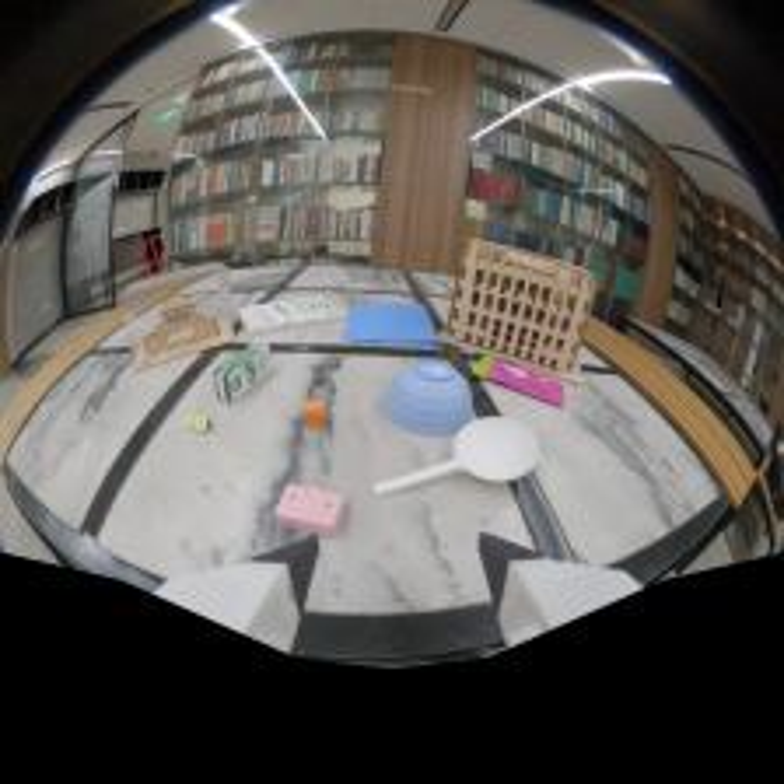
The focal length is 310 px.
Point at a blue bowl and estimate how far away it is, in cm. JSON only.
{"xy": [428, 397], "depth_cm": 44.2}
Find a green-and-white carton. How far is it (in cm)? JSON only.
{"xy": [239, 372], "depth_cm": 46.9}
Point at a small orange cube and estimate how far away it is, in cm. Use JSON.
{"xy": [316, 414], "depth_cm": 43.0}
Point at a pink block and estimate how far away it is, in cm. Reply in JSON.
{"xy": [313, 509], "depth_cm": 29.5}
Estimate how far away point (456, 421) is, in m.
0.455
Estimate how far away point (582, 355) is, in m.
0.845
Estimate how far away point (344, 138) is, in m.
1.687
